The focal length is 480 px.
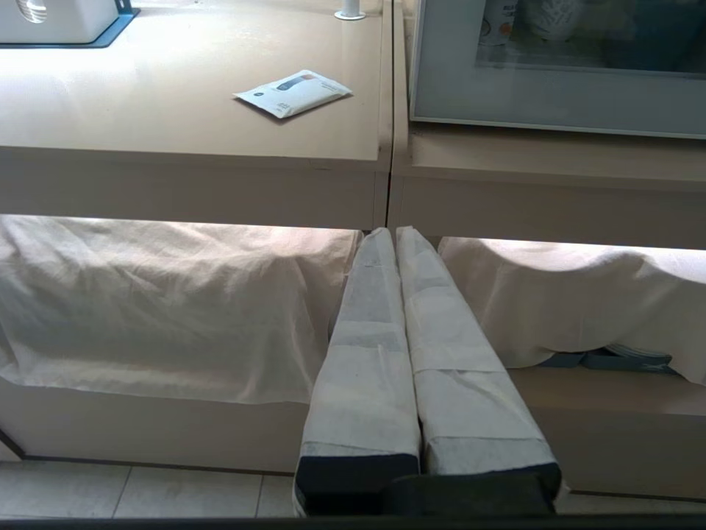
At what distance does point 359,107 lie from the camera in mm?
607

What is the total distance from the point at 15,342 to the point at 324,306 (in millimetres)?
595

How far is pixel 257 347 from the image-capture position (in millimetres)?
862

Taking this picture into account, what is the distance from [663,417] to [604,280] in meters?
0.31

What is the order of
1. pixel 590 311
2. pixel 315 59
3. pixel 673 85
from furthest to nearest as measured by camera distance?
pixel 590 311
pixel 315 59
pixel 673 85

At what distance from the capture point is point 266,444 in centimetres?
102.7

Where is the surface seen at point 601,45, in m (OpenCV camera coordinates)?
(0.253, -0.224, 0.489)

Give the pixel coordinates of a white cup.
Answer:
(499, 17)

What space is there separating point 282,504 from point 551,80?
1.04 metres

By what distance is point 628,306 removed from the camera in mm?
798

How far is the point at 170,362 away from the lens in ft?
2.93

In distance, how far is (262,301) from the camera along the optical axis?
2.730 feet

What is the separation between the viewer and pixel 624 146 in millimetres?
554

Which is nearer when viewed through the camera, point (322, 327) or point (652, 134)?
point (652, 134)

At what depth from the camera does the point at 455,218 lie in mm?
568

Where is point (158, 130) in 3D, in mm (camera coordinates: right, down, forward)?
(-227, -156, 559)

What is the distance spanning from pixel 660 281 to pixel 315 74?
62.6 centimetres

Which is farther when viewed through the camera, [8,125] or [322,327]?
[322,327]
